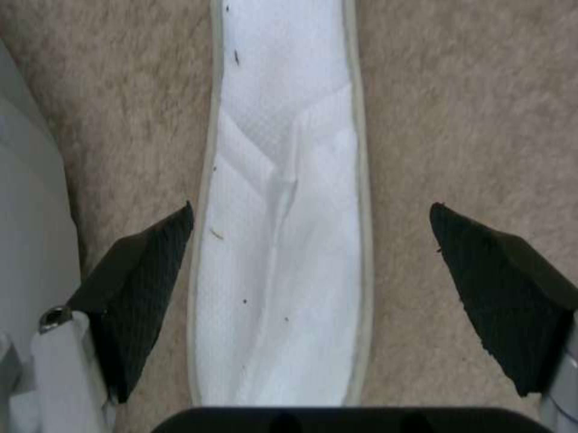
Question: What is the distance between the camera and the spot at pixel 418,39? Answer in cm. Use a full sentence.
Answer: Seen from the camera, the spot at pixel 418,39 lies at a depth of 18.7 cm.

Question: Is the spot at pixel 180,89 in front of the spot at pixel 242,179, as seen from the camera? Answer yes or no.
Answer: no

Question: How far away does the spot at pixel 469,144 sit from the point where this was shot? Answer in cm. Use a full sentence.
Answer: The distance from the camera to the spot at pixel 469,144 is 18.3 cm.

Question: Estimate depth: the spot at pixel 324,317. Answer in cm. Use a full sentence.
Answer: The range from the camera to the spot at pixel 324,317 is 17.2 cm.

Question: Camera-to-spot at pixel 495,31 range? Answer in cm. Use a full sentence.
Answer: The range from the camera to the spot at pixel 495,31 is 18.0 cm.

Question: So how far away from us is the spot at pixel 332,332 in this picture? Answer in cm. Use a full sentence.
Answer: The camera is separated from the spot at pixel 332,332 by 17.2 cm.

